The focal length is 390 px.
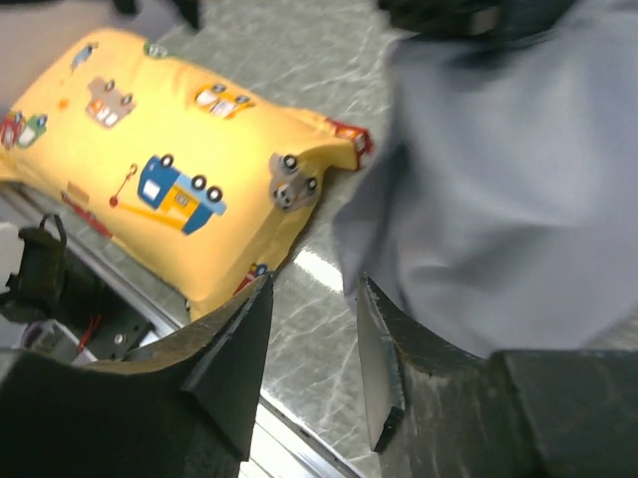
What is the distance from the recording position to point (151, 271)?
1.651 feet

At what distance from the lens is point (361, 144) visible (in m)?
0.494

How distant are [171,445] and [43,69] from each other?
727mm

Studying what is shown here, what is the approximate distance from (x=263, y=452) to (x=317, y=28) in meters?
0.612

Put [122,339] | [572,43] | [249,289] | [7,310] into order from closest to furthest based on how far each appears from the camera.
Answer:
1. [249,289]
2. [572,43]
3. [7,310]
4. [122,339]

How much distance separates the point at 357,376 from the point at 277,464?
0.118 m

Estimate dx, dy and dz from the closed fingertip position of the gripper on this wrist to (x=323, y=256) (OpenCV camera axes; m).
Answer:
(0.001, 0.005, 0.327)

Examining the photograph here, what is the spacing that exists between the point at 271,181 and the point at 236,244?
7.9 cm

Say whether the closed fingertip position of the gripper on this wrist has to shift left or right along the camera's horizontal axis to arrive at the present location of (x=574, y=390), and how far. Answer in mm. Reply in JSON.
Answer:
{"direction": "right", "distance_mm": 26}

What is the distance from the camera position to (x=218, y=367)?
0.257 ft

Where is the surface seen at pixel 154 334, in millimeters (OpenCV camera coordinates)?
(-208, 117, 470)

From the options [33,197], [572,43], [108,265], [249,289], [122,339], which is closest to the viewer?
[249,289]

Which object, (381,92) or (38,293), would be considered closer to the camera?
(38,293)

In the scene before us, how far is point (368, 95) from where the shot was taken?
562 mm

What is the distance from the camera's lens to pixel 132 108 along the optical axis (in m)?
0.489

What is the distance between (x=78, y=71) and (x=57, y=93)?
0.042 metres

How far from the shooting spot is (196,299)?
41.9cm

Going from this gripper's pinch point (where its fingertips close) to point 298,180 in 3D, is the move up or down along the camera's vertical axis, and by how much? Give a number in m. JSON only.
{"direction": "up", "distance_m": 0.083}

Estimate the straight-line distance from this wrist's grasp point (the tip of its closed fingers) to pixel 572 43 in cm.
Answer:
19.0

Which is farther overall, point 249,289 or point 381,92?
point 381,92

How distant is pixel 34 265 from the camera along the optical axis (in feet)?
1.250

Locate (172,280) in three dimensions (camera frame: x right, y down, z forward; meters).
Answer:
(-0.171, 0.048, 0.433)

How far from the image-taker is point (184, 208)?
16.67 inches

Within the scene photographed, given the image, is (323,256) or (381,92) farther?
(381,92)

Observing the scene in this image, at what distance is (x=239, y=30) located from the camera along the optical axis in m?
0.665

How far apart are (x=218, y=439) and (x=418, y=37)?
20.4cm

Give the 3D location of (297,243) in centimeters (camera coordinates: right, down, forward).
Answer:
(-3.7, 0.8, 48.9)
